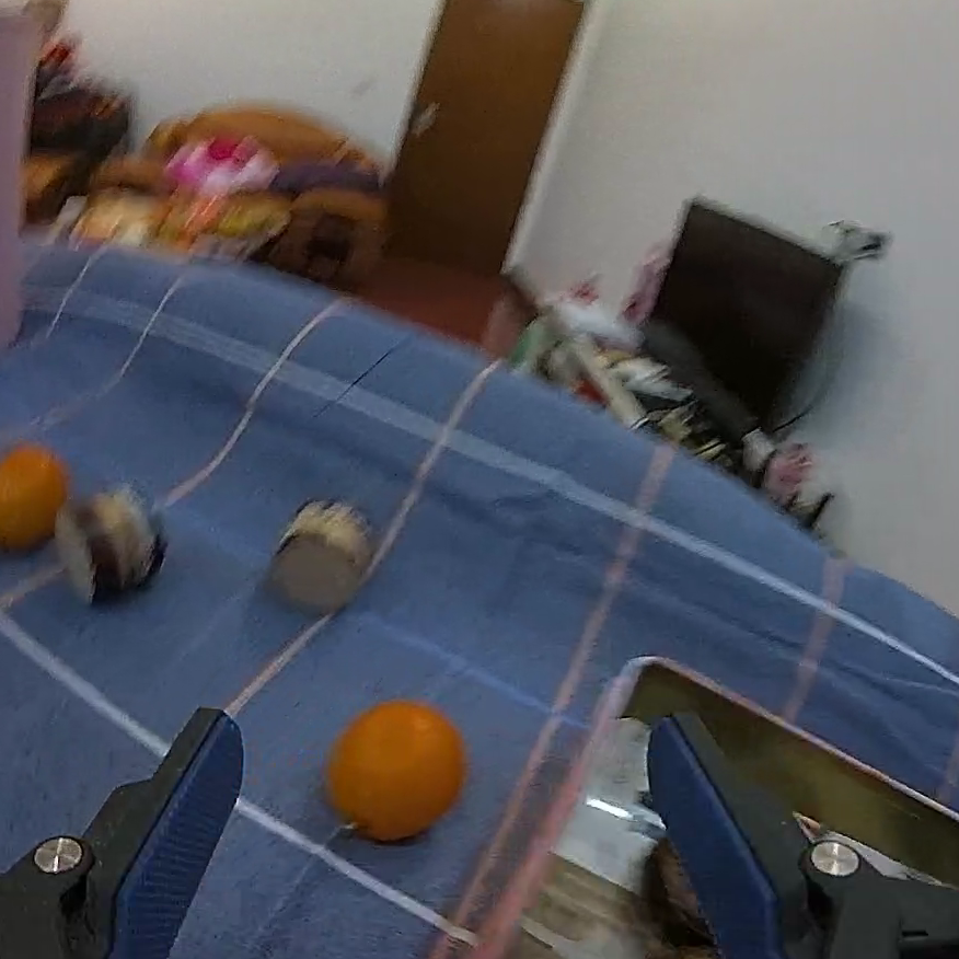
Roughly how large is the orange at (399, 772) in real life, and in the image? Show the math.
Physical size ~ 3.4 cm
Edge pixels: (351, 724), (442, 815)
Size in the image = sqrt((442 - 351)**2 + (815 - 724)**2) = 129 px
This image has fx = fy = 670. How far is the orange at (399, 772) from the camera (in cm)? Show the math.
Depth = focal length * physical size / size in the image = 670 * 3.4 / 129 = 17.7 cm
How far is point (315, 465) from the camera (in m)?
0.289
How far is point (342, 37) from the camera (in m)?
3.180
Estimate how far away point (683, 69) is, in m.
2.183
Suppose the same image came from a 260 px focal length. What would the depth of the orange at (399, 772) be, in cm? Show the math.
Depth = focal length * physical size / size in the image = 260 * 3.4 / 129 = 6.9 cm
